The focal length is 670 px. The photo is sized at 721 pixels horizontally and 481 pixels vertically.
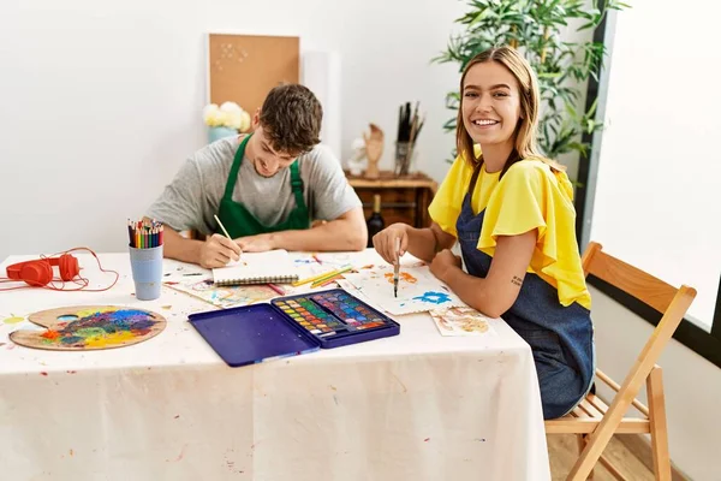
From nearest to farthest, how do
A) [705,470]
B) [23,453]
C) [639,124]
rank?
[23,453]
[705,470]
[639,124]

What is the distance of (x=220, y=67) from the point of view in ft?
10.5

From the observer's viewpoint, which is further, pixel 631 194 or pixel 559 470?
pixel 631 194

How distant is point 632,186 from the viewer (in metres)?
2.74

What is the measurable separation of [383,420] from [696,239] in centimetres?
151

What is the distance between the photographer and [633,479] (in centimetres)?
224

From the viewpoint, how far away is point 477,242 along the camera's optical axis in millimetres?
1700

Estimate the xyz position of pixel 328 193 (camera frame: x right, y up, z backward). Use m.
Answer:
(-0.11, 0.16, -2.21)

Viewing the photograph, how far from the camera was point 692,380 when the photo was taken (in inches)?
83.2

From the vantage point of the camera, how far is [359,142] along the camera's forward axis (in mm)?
3174

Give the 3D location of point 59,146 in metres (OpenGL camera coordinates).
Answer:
(-1.44, 0.45, -3.20)

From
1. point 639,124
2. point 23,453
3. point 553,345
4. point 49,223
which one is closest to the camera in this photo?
point 23,453

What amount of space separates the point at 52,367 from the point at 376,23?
2508mm

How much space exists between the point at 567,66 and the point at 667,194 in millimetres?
839

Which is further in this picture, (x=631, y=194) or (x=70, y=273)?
(x=631, y=194)

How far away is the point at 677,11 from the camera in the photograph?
2.46 m

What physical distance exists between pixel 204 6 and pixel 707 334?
8.26ft

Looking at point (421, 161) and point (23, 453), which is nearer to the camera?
point (23, 453)

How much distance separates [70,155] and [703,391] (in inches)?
112

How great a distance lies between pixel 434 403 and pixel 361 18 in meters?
2.35

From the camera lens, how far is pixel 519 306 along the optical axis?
163 cm

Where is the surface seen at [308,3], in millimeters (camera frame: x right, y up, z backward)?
(-250, 1134, -3199)

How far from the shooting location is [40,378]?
1.20m
